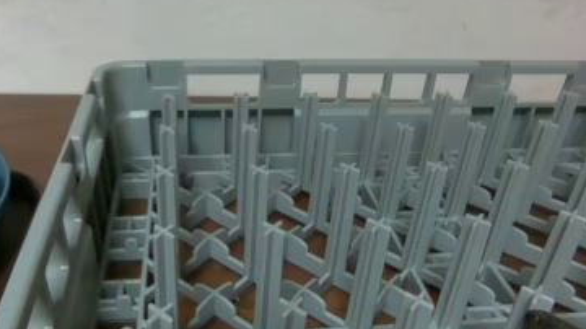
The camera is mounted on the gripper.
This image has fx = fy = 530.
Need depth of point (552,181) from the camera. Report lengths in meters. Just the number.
0.471
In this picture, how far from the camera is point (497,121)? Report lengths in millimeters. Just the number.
435
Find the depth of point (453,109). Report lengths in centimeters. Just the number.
44.4
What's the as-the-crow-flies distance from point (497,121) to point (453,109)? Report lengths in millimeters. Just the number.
34
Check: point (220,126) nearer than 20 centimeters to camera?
no
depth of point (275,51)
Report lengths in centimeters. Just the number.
58.9
